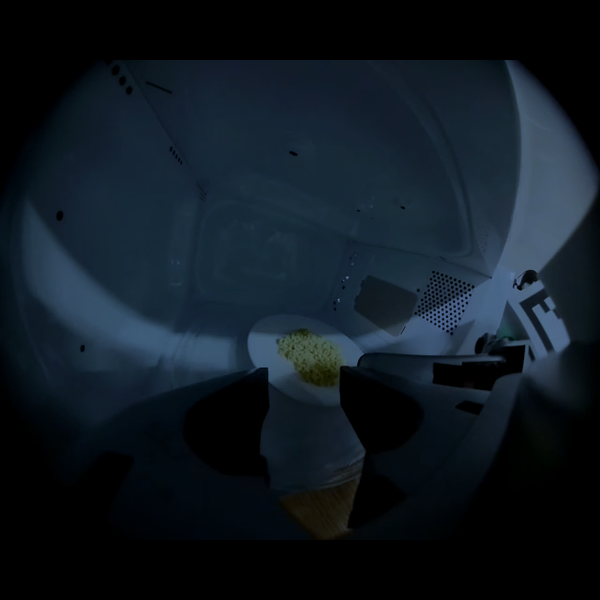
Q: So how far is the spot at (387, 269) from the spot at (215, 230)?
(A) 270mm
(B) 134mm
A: A
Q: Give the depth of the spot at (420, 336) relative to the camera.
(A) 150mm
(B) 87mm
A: A
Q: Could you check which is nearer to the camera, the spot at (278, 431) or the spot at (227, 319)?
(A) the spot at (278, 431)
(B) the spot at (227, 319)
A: A
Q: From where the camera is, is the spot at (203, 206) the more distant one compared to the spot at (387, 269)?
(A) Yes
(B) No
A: B
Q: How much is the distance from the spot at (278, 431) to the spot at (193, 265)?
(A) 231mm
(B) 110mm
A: A
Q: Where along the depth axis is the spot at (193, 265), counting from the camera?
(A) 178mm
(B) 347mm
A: A
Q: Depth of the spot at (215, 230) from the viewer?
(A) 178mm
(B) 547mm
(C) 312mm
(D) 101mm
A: A
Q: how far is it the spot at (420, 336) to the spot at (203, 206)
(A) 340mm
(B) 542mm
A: A
